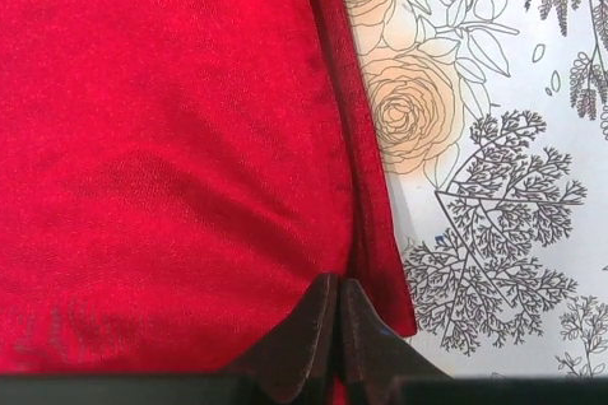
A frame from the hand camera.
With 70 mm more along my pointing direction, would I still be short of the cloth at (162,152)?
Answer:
No.
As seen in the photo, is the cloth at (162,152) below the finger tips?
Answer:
No.
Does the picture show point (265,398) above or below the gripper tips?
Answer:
Point (265,398) appears below the gripper tips in the picture.
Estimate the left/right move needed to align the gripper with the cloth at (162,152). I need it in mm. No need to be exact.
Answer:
It's 57 mm to the left.
